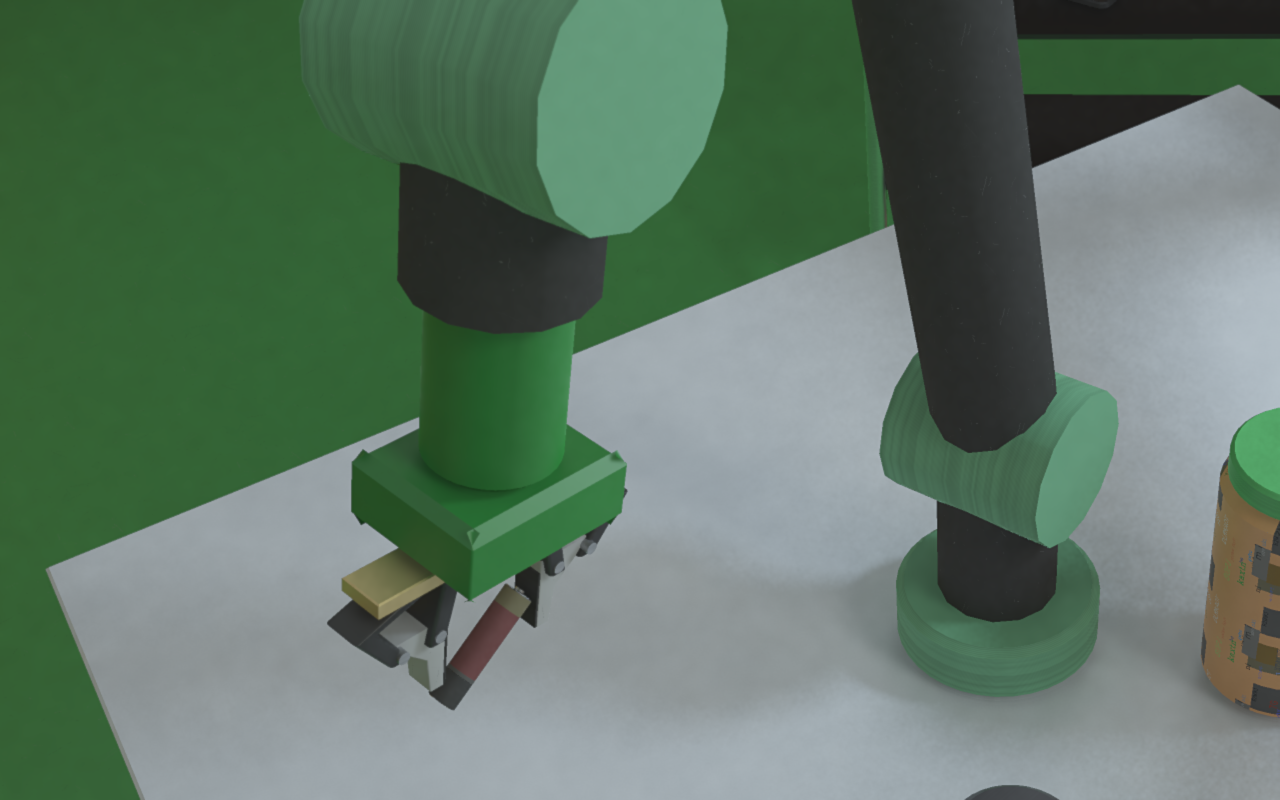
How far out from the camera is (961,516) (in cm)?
93.1

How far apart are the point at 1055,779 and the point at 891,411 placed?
19.3cm

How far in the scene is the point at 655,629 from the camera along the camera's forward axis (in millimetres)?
1035

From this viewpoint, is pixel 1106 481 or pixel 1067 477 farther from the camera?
pixel 1106 481

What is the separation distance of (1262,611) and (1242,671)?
0.045 metres

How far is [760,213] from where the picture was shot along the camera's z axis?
2.954 meters

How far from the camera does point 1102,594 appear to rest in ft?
3.345

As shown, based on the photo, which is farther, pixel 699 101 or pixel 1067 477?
pixel 1067 477

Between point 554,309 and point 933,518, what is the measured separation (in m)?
0.576

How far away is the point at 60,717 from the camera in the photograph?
7.579 ft

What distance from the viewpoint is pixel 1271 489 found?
0.863 m

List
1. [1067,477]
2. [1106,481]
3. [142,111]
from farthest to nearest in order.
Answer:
1. [142,111]
2. [1106,481]
3. [1067,477]

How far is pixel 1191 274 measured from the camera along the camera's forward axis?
121.8 centimetres

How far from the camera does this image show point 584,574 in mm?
1072

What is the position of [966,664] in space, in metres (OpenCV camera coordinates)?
(0.160, 0.130, 0.960)

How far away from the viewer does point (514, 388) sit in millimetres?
558

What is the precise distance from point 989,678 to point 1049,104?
1.517 m

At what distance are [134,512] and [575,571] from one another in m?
1.633

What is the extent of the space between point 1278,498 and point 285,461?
1922 millimetres

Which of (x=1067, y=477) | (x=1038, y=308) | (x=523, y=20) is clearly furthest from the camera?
(x=1067, y=477)

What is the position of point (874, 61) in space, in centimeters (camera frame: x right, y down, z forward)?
(8.8, -12.7, 73.6)

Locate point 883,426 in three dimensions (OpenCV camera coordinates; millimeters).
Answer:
(114, 12, 920)

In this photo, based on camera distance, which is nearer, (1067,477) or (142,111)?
(1067,477)
